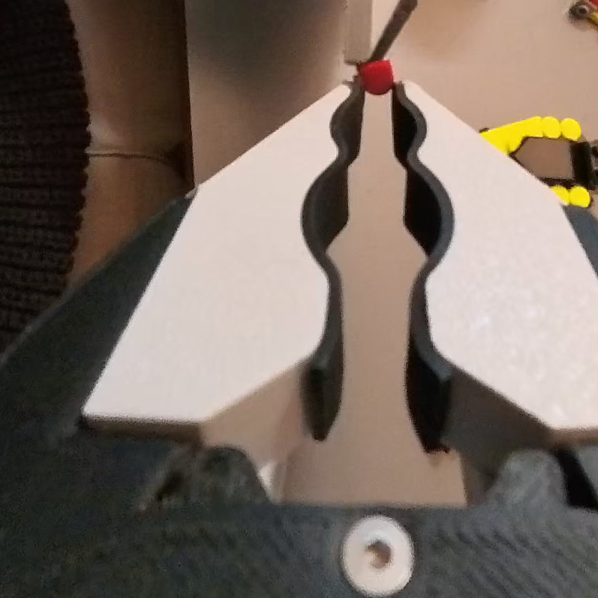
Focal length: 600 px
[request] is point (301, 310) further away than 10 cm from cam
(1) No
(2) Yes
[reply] (1)
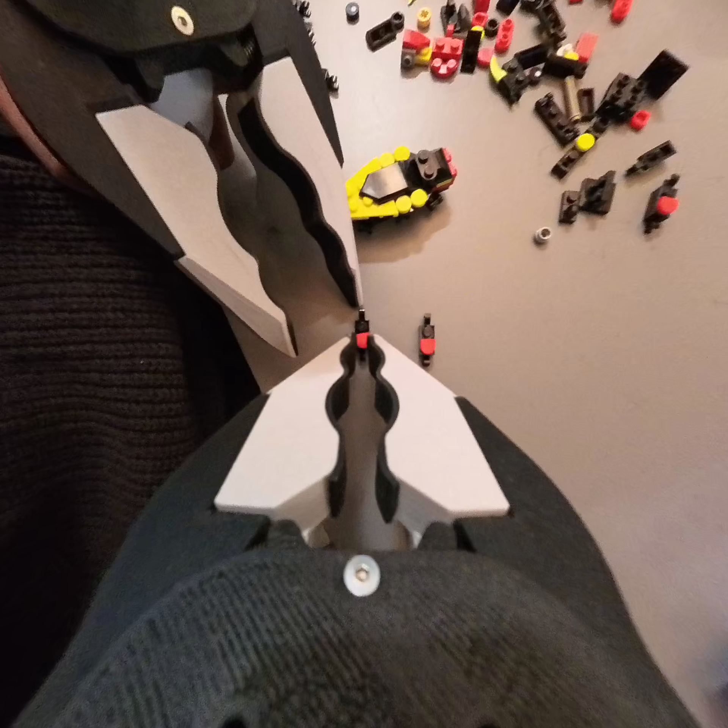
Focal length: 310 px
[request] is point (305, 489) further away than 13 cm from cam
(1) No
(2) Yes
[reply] (1)
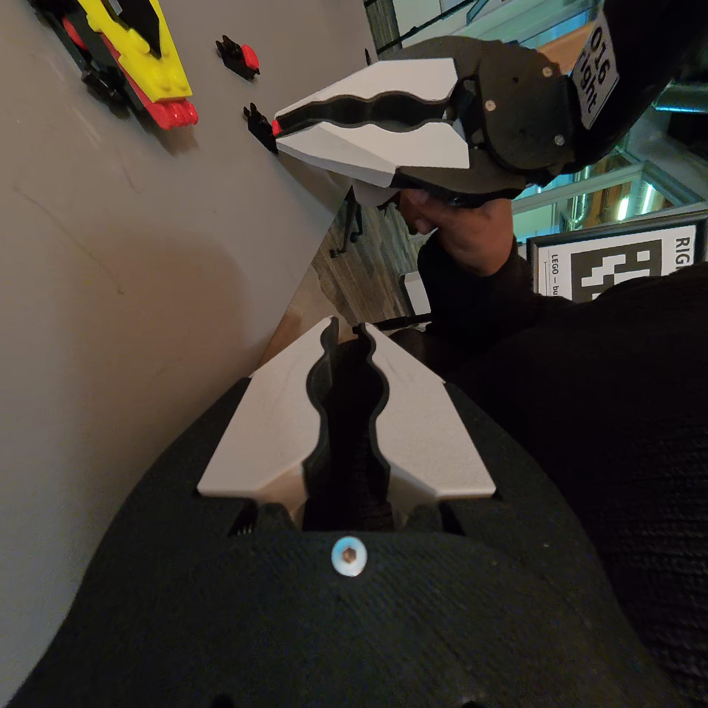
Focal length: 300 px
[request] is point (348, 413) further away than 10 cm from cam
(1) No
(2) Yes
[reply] (2)
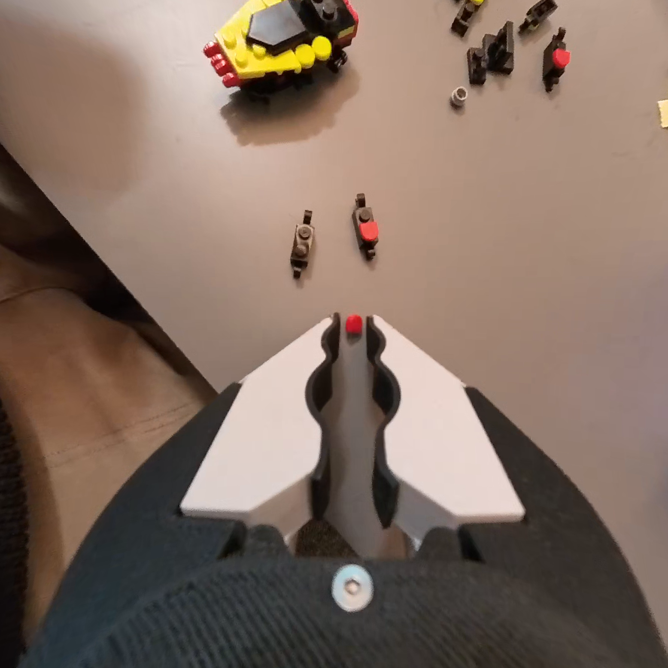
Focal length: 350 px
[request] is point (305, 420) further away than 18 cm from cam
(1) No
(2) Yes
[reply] (1)
